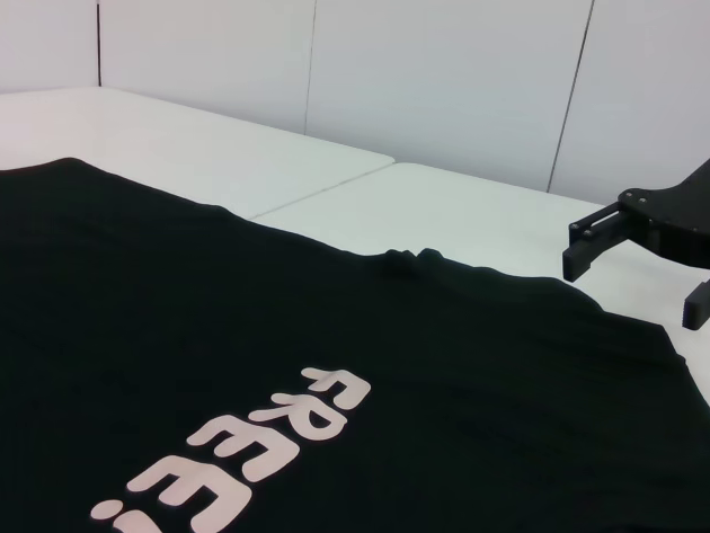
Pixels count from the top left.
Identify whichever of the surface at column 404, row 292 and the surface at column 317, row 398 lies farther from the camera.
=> surface at column 404, row 292
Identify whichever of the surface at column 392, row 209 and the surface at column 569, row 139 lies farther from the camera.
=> surface at column 569, row 139
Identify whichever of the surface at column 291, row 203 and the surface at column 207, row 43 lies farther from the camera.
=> surface at column 207, row 43
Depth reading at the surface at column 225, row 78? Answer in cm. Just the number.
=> 98.2
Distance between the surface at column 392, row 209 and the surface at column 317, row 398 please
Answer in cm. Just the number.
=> 36.0
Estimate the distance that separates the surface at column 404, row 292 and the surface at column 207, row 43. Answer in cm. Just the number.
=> 62.8
